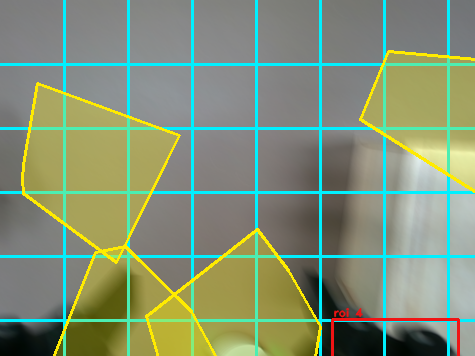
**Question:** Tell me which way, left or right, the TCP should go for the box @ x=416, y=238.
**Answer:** Right.

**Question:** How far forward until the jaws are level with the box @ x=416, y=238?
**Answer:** Approximately 268 mm.

